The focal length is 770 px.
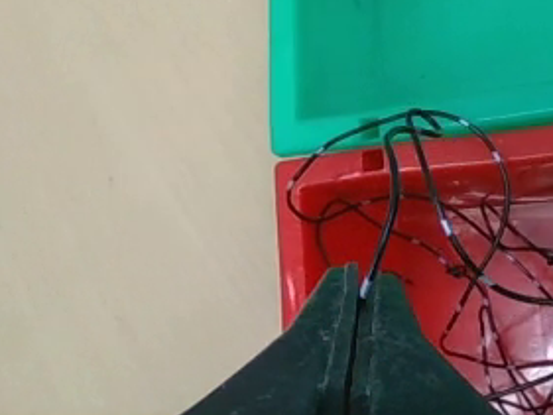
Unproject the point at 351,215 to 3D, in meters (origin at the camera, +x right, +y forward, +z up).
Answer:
(0.024, 0.248, -0.002)

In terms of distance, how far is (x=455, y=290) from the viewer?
286mm

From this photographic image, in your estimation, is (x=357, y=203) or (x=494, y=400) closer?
(x=357, y=203)

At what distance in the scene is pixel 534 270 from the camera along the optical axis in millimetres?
273

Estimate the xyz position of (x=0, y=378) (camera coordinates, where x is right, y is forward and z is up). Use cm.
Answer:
(-13.3, 40.3, -8.4)

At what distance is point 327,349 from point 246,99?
0.842ft

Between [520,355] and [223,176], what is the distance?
15.2cm

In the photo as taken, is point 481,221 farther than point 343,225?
Yes

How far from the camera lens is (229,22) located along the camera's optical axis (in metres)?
0.36

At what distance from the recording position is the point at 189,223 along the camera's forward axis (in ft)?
1.17

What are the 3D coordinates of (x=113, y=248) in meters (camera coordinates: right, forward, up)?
(-0.075, 0.376, -0.019)

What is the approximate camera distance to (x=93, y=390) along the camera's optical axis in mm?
373

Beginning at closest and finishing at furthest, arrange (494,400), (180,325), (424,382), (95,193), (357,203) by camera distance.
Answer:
(424,382) → (357,203) → (494,400) → (180,325) → (95,193)

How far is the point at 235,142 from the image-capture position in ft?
1.14

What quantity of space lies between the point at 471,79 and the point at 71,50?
0.21m

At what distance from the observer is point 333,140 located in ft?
0.75

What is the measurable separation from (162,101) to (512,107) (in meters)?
0.20

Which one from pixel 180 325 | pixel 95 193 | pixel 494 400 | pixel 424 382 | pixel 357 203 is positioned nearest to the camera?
pixel 424 382

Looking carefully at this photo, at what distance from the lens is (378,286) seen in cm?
12.9

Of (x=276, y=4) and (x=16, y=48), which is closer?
(x=276, y=4)

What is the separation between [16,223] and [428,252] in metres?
0.22

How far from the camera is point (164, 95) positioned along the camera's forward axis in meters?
0.37

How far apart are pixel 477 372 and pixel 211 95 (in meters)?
0.17
